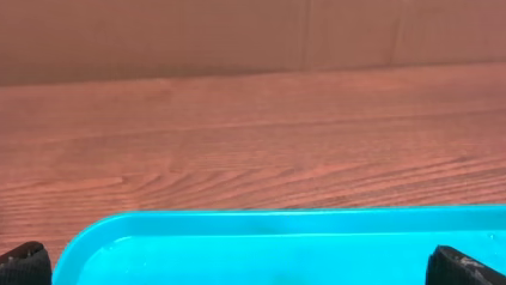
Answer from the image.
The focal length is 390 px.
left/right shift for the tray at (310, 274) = Right by 5.5 centimetres
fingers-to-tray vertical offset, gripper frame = Down by 15.7 centimetres
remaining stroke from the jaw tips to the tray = 14.3 centimetres
